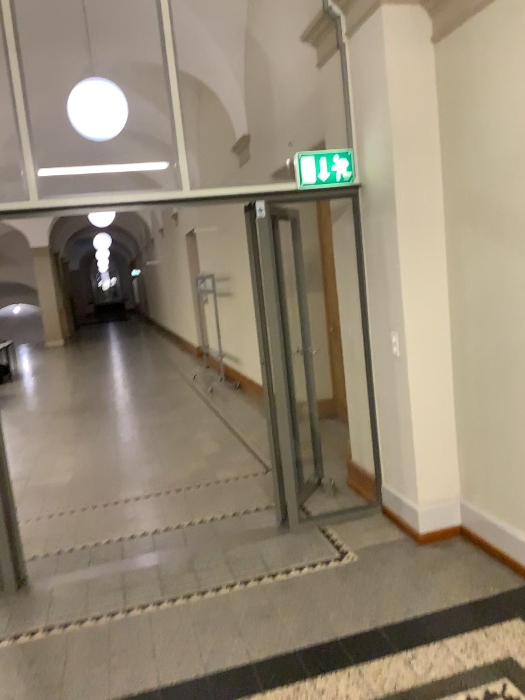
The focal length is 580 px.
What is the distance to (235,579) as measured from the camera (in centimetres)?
319

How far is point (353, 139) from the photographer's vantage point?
143 inches

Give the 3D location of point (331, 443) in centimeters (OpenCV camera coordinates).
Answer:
(59, 86, 494)

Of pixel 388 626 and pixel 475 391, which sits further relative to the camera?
pixel 475 391

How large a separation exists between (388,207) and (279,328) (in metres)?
1.04

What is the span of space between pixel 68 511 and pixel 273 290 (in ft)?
7.74

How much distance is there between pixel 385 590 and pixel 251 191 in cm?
232

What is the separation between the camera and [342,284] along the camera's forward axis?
13.2 ft

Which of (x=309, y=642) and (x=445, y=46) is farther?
(x=445, y=46)

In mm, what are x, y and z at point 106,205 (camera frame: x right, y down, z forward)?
(-868, -770, 3252)

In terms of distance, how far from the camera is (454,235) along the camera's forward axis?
3.19 meters

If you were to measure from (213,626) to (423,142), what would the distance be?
109 inches

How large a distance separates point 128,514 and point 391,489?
190 cm

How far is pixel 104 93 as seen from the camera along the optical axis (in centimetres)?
475

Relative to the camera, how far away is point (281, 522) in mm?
3863

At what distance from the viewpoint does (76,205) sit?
3.26 metres

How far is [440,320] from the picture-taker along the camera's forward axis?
10.9ft

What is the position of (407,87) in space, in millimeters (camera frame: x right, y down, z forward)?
(799, -1393, 3168)

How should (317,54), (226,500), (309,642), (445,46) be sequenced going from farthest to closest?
(226,500) > (317,54) > (445,46) > (309,642)

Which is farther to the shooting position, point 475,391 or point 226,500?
point 226,500

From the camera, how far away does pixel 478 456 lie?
3234 mm

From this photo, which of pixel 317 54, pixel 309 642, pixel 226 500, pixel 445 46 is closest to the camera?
pixel 309 642

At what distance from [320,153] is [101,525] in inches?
117
